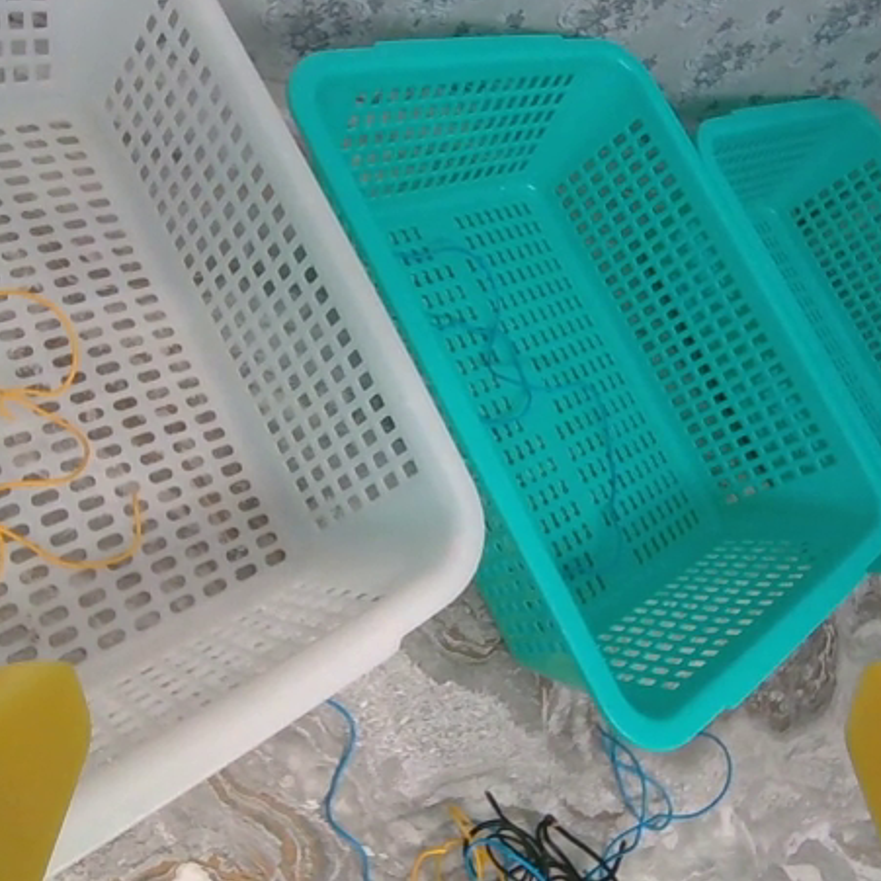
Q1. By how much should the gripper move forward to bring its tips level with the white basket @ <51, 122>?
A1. 344mm

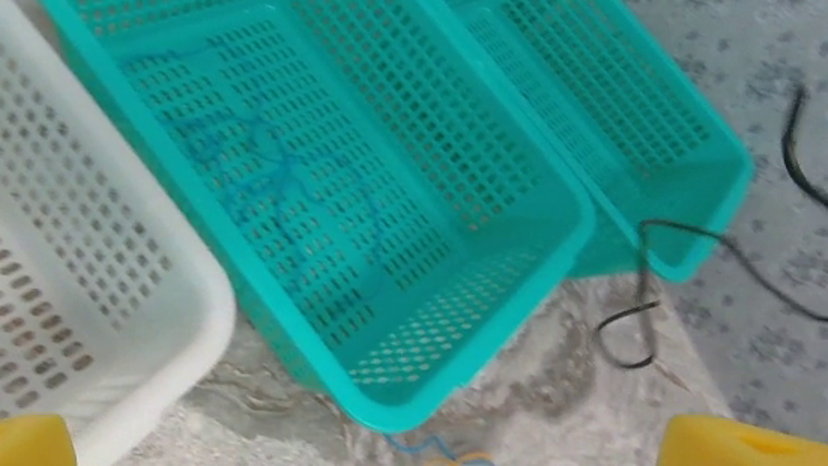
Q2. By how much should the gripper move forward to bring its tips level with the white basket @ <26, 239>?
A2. 225mm

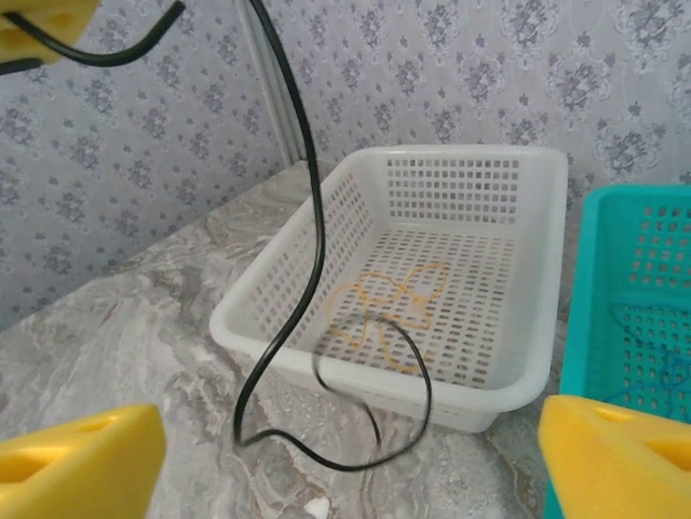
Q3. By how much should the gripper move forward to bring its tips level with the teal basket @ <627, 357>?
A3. 223mm

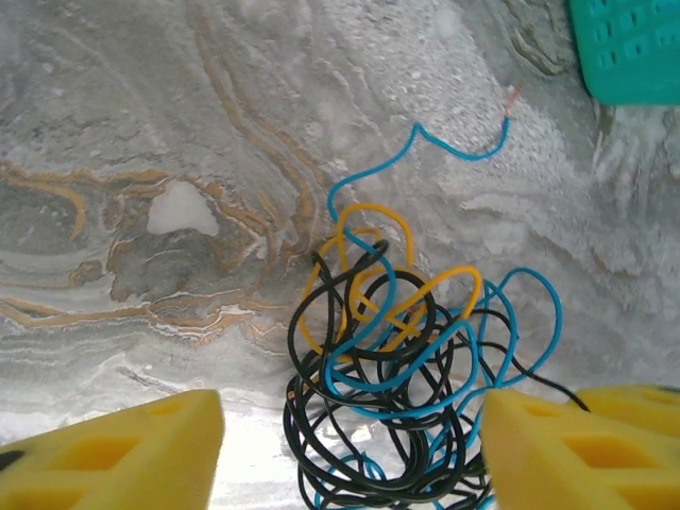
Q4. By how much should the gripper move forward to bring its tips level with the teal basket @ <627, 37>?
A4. 115mm

